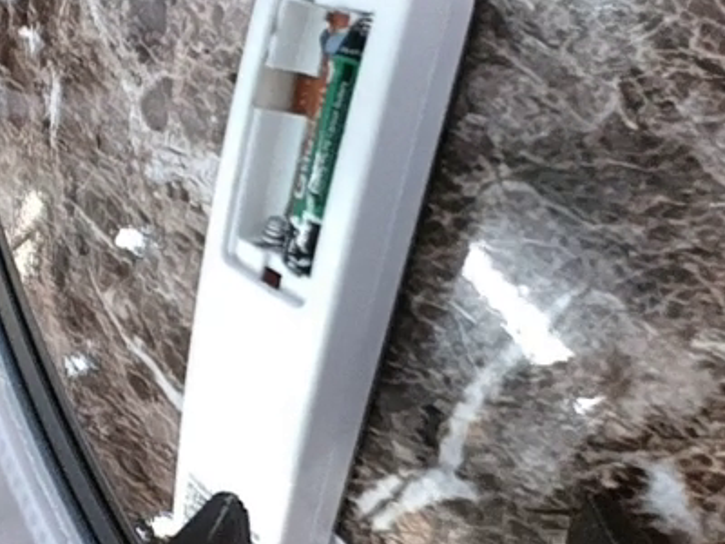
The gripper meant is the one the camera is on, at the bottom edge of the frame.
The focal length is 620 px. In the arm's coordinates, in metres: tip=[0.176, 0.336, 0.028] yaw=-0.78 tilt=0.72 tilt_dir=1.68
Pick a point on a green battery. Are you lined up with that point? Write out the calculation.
Green battery: at (312, 187)
Going straight down, the gripper lands at: (469, 485)
Gap right in the image ≈ -0.019 m
Gap up in the image ≈ 0.056 m
Image right, in the arm's axes = (cos(yaw), sin(yaw)) = (cos(-0.78), sin(-0.78)) = (0.711, -0.703)
Image up, in the arm's axes = (-sin(yaw), cos(yaw)) = (0.703, 0.711)
Move = gap right * image right + gap up * image up = -0.019 * (0.711, -0.703) + 0.056 * (0.703, 0.711) = (0.026, 0.053) m
Target = tip + move = (0.176, 0.336) + (0.026, 0.053) = (0.202, 0.389) m
Length of the move = sqrt(0.026^2 + 0.053^2) = 0.059 m
Lined up (within 0.02 m)? 0.059 >= 0.02, so no
